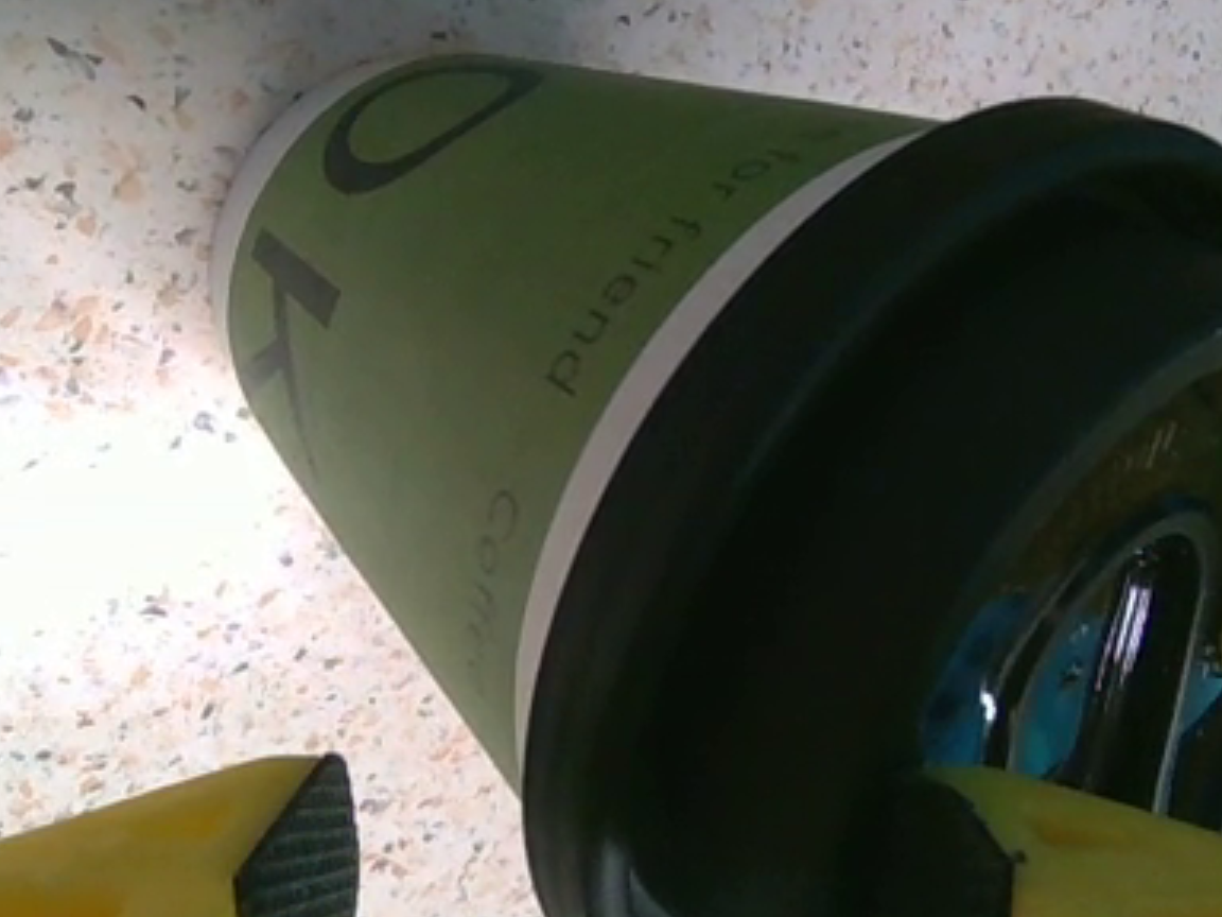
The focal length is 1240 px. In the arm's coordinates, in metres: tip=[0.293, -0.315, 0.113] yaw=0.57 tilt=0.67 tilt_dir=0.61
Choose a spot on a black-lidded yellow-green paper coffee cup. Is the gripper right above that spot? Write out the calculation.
Black-lidded yellow-green paper coffee cup: at (558, 319)
Where the gripper would land: (621, 819)
Error right in the picture ~ 0.009 m, ignoring height (the point only appears left of the landing spot because of the viewpoint)
Error up in the picture ~ 0.032 m
Picture right, in the arm's axes = (cos(yaw), sin(yaw)) = (cos(0.57), sin(0.57)) = (0.842, 0.540)
Picture up, in the arm's axes = (-sin(yaw), cos(yaw)) = (-0.540, 0.842)
Move = error right * picture right + error up * picture up = 0.009 * (0.842, 0.540) + 0.032 * (-0.540, 0.842) = (-0.010, 0.032) m
Goal = tip + move = (0.293, -0.315) + (-0.010, 0.032) = (0.283, -0.283) m
Length of the move = sqrt((-0.010)**2 + 0.032**2) = 0.034 m
Lined up (within 0.02 m)? 0.034 >= 0.02, so no
